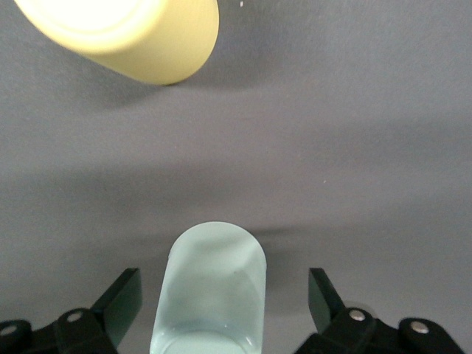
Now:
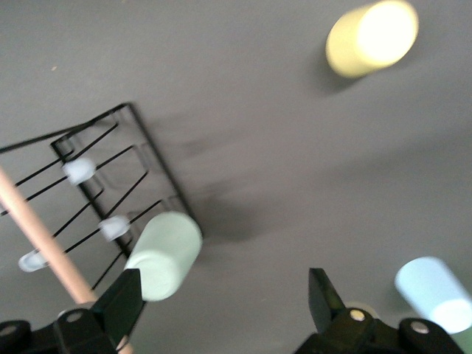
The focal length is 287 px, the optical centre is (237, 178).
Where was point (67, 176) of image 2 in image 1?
out of view
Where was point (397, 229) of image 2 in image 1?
out of view
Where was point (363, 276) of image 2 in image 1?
out of view
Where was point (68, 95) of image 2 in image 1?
out of view
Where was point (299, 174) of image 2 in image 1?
[47, 247]
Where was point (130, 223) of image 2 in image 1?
out of view
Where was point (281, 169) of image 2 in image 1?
[11, 233]
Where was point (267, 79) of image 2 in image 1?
out of view
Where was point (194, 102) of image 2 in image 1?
out of view
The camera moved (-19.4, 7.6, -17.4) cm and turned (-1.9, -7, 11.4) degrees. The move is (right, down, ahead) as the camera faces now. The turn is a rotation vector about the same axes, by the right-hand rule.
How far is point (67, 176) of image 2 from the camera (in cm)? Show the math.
In image 1: out of view, so can't triangulate
Estimated depth ≈ 42.0 cm
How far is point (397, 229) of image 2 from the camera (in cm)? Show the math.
In image 1: out of view, so can't triangulate
Estimated depth ≈ 43.2 cm
